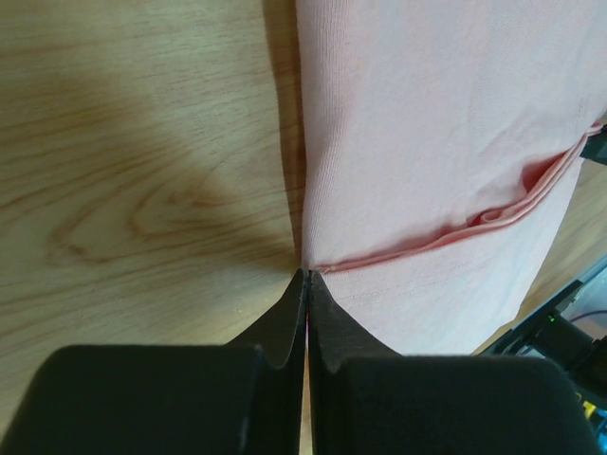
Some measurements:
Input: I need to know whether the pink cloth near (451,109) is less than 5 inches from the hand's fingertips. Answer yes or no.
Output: Yes.
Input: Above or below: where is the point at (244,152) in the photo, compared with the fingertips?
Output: Above.
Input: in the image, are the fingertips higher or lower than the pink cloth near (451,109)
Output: Lower.
